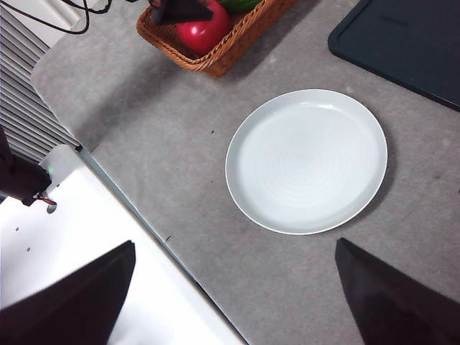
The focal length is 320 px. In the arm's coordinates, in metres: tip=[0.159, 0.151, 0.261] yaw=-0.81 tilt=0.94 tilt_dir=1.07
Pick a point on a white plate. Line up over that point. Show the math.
White plate: pixel (307, 160)
Where the gripper would land: (328, 312)
Error right in the picture ≈ -0.002 m
Error up in the picture ≈ 0.166 m
Picture right, in the arm's axes = (cos(yaw), sin(yaw)) = (cos(-0.81), sin(-0.81)) = (0.689, -0.724)
Picture up, in the arm's axes = (-sin(yaw), cos(yaw)) = (0.724, 0.689)
Move = error right × picture right + error up × picture up = -0.002 × (0.689, -0.724) + 0.166 × (0.724, 0.689) = (0.119, 0.116) m
Target = tip + move = (0.159, 0.151) + (0.119, 0.116) = (0.278, 0.267) m
Length of the move = √(0.119² + 0.116²) = 0.166 m
Lined up before the move (within 0.02 m)? 0.166 ≥ 0.02, so no
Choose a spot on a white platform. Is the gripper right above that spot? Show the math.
White platform: pixel (61, 241)
Where the gripper would land: (328, 312)
Error right in the picture ≈ -0.373 m
Error up in the picture ≈ 0.106 m
Picture right, in the arm's axes = (cos(yaw), sin(yaw)) = (cos(-0.81), sin(-0.81)) = (0.689, -0.724)
Picture up, in the arm's axes = (-sin(yaw), cos(yaw)) = (0.724, 0.689)
Move = error right × picture right + error up × picture up = -0.373 × (0.689, -0.724) + 0.106 × (0.724, 0.689) = (-0.180, 0.343) m
Target = tip + move = (0.159, 0.151) + (-0.180, 0.343) = (-0.021, 0.494) m
Length of the move = √((-0.180)² + 0.343²) = 0.387 m
Lined up (within 0.02 m)? 0.387 ≥ 0.02, so no
